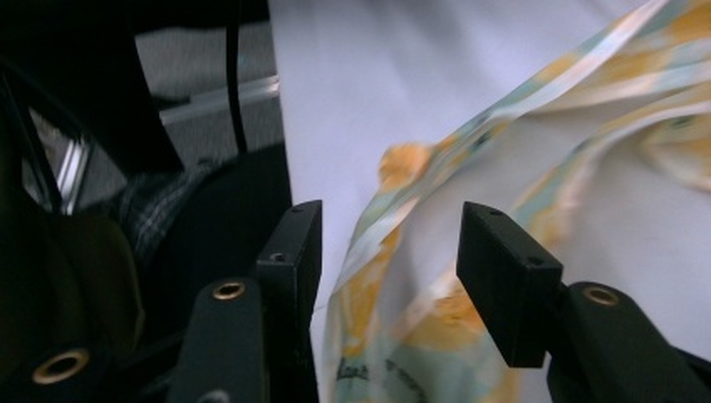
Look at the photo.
* **camera depth of the spot at pixel (633, 256) (centimeters):** 12.9
* **real distance the spot at pixel (679, 259) to the spot at pixel (198, 316) (centimeters):** 15.4
* **farther object (the spot at pixel (301, 306) | the spot at pixel (477, 34)):** spot at pixel (477, 34)
* **3D dist the spot at pixel (532, 281) to the spot at pixel (301, 306) (centimeters):** 4.4
* **closest to lens, the spot at pixel (198, 316) or the spot at pixel (679, 259):** spot at pixel (198, 316)
* **estimated depth of the spot at pixel (257, 380) (centimeters):** 4.8
* **distance between the spot at pixel (633, 256) and the spot at pixel (257, 380) (centimeters):** 13.9
* **camera depth of the spot at pixel (532, 281) (centimeters):** 6.8
